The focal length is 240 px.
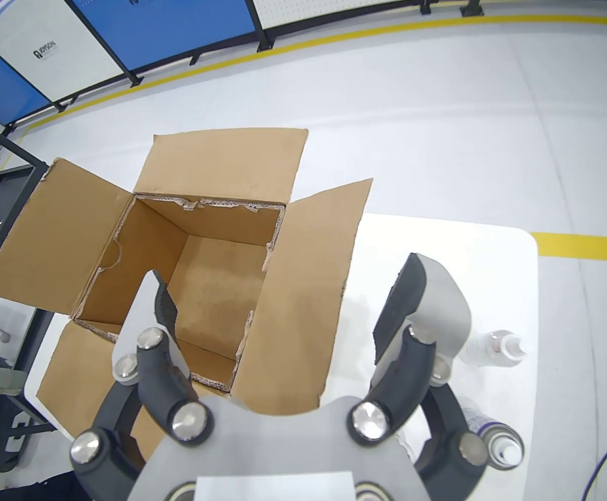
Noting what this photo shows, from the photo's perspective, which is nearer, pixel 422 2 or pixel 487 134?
pixel 487 134

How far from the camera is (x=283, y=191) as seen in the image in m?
0.310

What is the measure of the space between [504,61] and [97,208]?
6.439 ft

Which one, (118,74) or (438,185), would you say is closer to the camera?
(438,185)

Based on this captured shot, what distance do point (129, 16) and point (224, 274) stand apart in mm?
2614

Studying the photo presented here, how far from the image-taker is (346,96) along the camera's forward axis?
1.433 m

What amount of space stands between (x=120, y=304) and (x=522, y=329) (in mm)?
618

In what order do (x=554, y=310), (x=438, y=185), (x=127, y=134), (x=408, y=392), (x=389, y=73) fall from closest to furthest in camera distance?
(x=408, y=392), (x=554, y=310), (x=438, y=185), (x=389, y=73), (x=127, y=134)

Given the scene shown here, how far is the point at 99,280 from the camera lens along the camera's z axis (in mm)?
360

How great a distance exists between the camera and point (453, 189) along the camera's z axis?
3.447ft

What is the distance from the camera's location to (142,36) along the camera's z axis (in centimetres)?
184.2

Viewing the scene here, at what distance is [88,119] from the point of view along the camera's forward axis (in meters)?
2.172

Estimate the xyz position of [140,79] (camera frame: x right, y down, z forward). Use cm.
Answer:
(-163.3, -169.5, 221.2)

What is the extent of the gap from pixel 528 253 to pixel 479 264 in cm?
7.5

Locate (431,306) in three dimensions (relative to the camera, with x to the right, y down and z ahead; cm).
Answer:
(4.0, 1.9, 7.8)

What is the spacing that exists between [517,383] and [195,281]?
53.7 cm

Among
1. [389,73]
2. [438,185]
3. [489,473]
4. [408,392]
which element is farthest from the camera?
[389,73]

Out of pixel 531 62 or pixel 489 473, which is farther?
pixel 531 62

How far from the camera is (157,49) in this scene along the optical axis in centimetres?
195.5

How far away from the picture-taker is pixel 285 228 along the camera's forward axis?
0.287 meters

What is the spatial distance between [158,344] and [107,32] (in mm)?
3057

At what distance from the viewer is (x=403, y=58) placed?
144.4 cm

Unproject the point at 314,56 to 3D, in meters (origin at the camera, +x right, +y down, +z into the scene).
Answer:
(0.078, -1.376, 1.664)
